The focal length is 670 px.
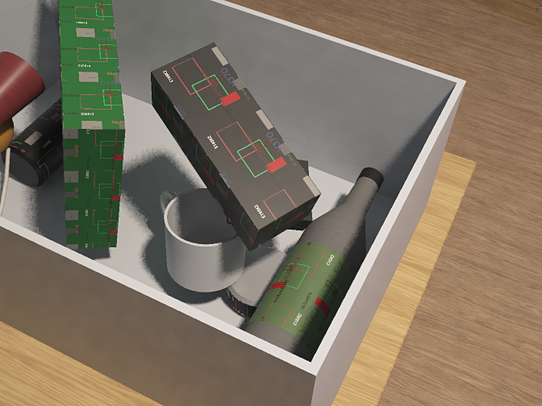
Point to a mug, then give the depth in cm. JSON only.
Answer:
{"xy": [200, 227], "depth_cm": 80.3}

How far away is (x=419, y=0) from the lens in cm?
245.4

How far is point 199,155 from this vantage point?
66.2cm

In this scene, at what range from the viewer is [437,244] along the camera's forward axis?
0.868 metres

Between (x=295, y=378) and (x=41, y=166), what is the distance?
50.1 cm

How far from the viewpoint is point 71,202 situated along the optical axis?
71.3 centimetres

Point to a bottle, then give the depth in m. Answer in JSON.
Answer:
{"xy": [317, 274], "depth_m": 0.702}

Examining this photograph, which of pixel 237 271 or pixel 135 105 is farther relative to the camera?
pixel 135 105

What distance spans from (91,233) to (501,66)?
71.27 inches

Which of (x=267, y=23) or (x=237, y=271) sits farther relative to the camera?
(x=267, y=23)

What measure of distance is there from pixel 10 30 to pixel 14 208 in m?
0.245

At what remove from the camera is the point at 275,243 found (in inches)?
33.73

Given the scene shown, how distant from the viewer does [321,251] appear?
719 mm

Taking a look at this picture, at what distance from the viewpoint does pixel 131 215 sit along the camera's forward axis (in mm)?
880

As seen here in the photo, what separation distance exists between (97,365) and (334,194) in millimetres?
380

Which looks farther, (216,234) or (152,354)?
(216,234)

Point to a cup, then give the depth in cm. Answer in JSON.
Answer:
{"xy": [2, 93], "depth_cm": 77.7}

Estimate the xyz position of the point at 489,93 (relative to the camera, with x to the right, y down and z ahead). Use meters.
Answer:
(0.698, -0.351, 2.122)

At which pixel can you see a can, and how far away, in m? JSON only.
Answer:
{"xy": [38, 148], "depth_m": 0.869}

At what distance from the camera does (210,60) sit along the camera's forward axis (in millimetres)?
677

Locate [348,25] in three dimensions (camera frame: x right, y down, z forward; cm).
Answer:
(26.9, -62.0, 233.4)
